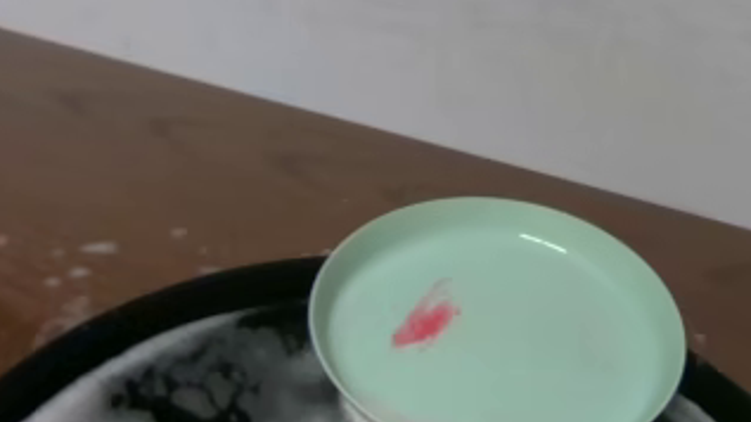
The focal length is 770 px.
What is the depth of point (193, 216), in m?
0.480
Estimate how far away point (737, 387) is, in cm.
41.5
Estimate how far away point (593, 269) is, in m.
0.451
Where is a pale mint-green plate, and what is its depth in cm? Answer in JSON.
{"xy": [498, 335], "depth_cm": 40.7}
